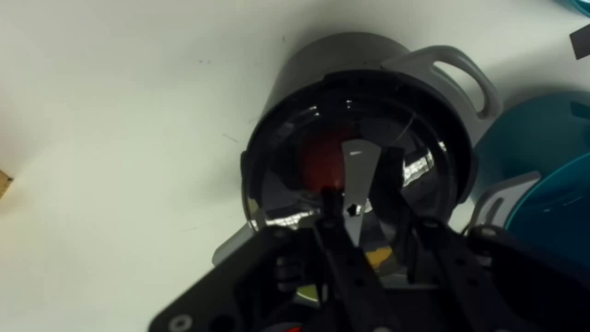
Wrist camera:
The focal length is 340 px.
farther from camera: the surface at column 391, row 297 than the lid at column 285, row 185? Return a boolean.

False

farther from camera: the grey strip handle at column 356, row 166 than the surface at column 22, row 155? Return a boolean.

False

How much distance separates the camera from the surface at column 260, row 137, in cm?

16.3 cm.

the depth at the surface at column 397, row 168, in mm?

163 mm.

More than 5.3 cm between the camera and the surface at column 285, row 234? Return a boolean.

True

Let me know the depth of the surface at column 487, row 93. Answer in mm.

147 mm.

